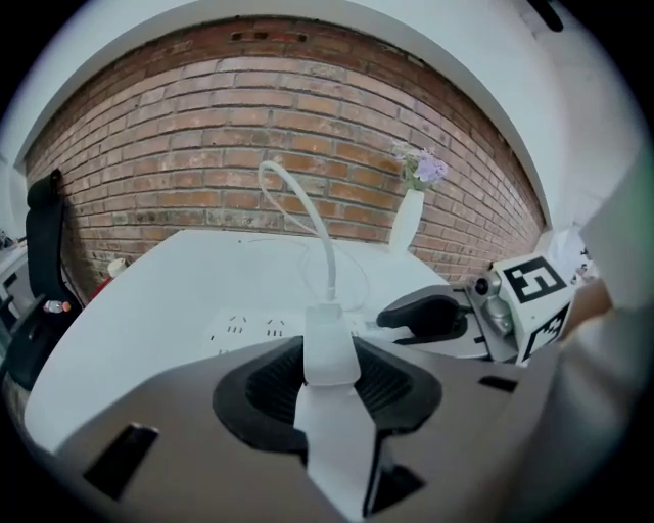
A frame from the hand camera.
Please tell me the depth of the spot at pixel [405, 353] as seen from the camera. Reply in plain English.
73 millimeters from the camera.
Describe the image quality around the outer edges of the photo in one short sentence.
The edges are strongly curved by a fisheye lens and fade to black in the corners.
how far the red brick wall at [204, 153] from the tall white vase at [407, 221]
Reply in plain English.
Around 631 millimeters.
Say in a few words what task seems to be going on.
Handling a white charger with a gripper
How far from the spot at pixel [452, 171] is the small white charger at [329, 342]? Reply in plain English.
It comes to 755 millimeters.
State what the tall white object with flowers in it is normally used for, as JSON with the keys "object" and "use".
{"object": "vase", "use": "holding and displaying flowers"}
